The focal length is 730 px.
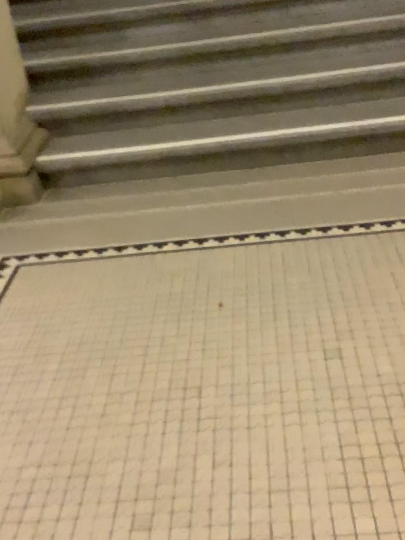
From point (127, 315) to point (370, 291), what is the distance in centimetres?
80

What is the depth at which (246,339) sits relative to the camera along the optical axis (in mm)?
2244

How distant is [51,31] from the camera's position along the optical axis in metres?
4.11

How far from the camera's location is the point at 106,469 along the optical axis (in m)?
1.83

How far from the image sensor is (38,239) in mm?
3080

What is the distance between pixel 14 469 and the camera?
1864mm

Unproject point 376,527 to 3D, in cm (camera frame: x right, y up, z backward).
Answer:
(37, -54, -157)

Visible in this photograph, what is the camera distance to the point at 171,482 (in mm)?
1759

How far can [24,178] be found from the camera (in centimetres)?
344

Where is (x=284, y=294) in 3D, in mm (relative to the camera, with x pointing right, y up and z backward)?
(271, -82, -2430)

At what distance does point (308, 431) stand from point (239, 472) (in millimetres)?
212

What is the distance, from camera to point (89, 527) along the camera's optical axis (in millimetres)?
1670

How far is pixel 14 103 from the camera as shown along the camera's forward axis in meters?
3.46

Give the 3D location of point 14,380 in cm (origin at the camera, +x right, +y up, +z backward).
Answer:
(-56, -33, -220)

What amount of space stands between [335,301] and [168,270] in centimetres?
64
